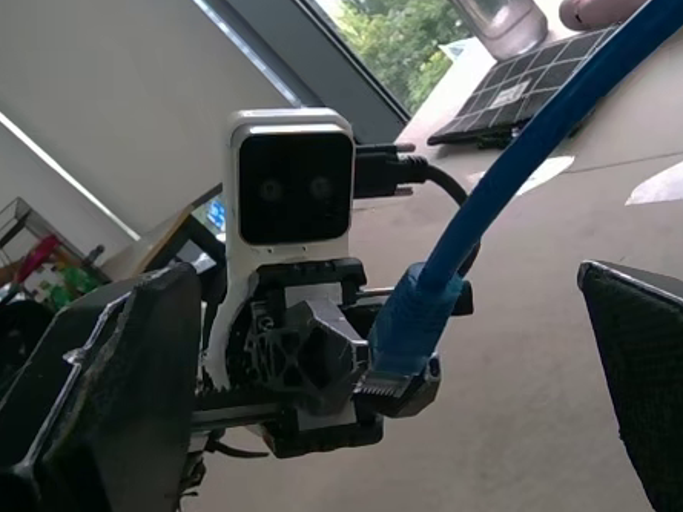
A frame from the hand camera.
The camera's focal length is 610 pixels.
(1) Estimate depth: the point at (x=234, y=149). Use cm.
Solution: 20.8 cm
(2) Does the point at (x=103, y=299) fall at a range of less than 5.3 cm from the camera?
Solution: no
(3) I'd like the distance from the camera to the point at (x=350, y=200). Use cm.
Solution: 22.1 cm
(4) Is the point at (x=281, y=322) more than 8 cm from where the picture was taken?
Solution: yes
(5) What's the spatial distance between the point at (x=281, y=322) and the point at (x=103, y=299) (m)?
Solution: 0.124 m
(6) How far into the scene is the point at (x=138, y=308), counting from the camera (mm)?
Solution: 76 mm
